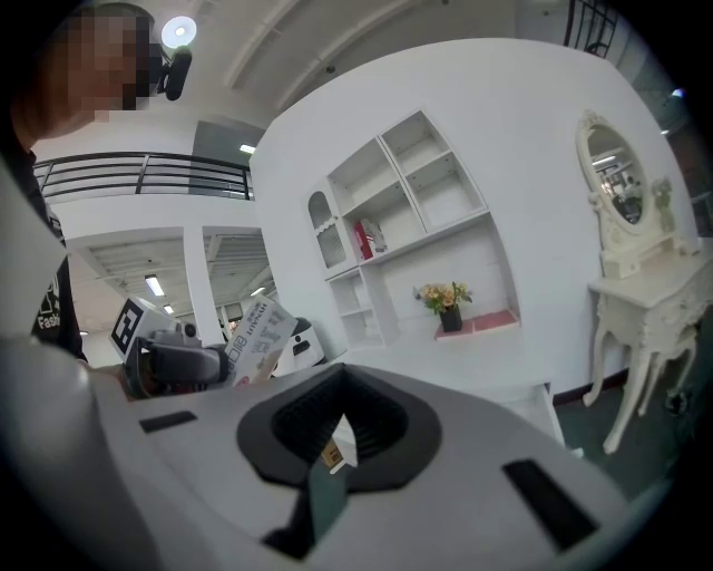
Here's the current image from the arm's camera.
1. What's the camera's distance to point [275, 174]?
around 170 cm
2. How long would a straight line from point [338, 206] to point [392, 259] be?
around 48 cm
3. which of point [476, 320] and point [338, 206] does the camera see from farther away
point [338, 206]
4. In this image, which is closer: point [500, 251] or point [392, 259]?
point [500, 251]
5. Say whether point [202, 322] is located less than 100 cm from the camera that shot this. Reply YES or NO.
NO
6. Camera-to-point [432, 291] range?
around 71 cm
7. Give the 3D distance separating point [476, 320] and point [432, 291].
around 35 cm
